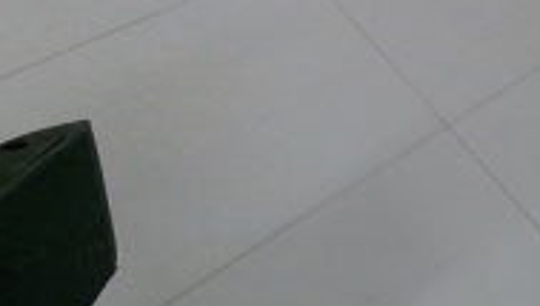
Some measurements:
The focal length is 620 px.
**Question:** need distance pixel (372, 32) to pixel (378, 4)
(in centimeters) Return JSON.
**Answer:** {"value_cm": 1.5}

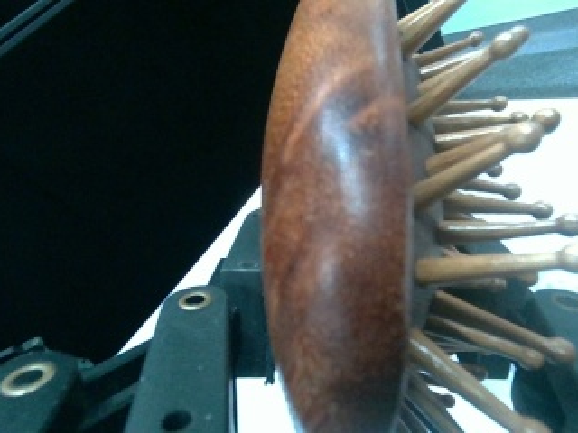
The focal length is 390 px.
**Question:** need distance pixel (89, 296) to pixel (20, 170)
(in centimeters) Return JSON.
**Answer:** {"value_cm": 40.2}

